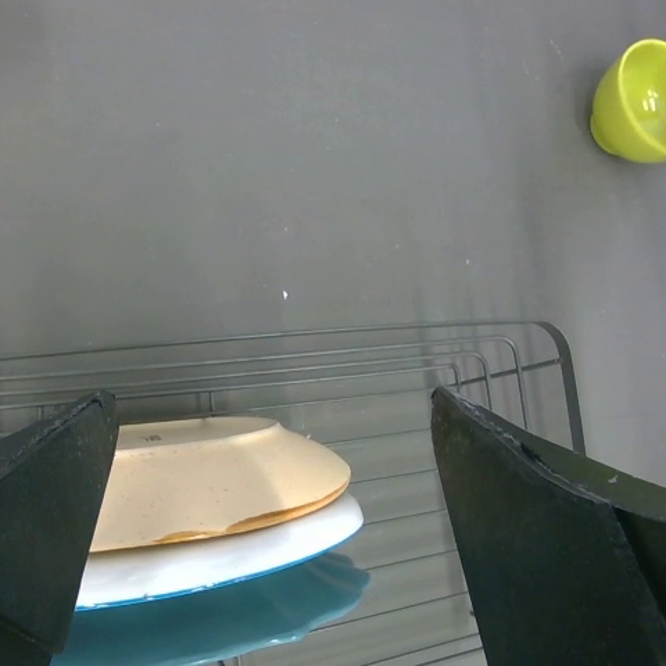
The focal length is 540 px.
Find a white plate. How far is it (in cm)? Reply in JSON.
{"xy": [157, 572], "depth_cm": 16.2}
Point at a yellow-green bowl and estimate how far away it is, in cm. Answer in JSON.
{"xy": [651, 90], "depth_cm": 51.3}
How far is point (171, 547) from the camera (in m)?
0.168
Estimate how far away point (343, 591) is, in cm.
21.5
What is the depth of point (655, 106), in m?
0.514
